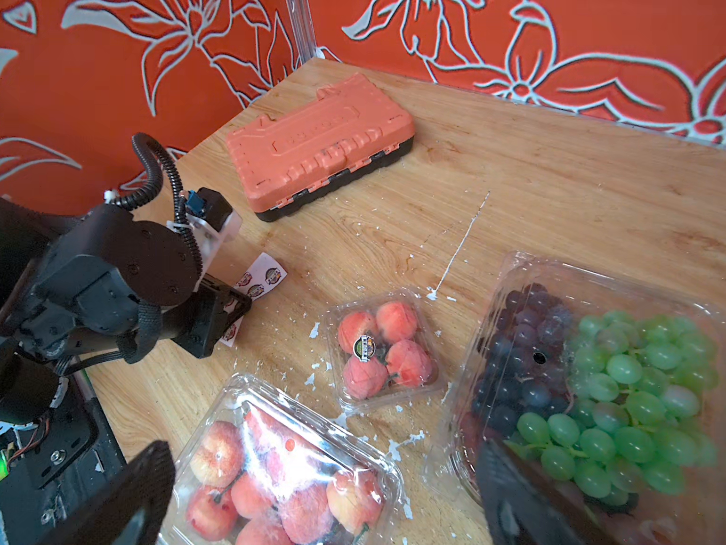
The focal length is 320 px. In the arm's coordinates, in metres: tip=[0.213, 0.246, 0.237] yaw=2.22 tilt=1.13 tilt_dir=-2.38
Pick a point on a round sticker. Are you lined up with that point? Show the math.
Round sticker: pixel (364, 346)
Spot straight below the gripper: (381, 502)
Offset right in the image ~ -0.006 m
Offset up in the image ~ 0.116 m
Image right, in the arm's axes = (cos(yaw), sin(yaw)) = (cos(2.22), sin(2.22)) = (-0.605, 0.797)
Image up, in the arm's axes = (-sin(yaw), cos(yaw)) = (-0.797, -0.605)
Move = offset right * image right + offset up * image up = -0.006 * (-0.605, 0.797) + 0.116 * (-0.797, -0.605) = (-0.089, -0.075) m
Target = tip + move = (0.213, 0.246) + (-0.089, -0.075) = (0.124, 0.171) m
Length of the move = sqrt((-0.089)**2 + (-0.075)**2) = 0.116 m
Lined up (within 0.02 m)? 0.116 >= 0.02, so no
